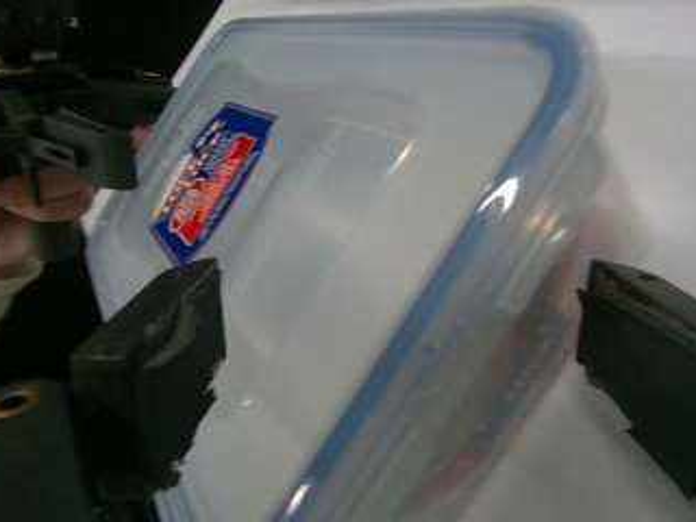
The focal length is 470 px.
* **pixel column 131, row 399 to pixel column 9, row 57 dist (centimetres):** 26
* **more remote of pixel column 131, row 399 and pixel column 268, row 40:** pixel column 268, row 40
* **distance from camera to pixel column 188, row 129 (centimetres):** 18
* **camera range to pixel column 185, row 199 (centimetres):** 15
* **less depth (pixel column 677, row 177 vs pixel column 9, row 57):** pixel column 677, row 177
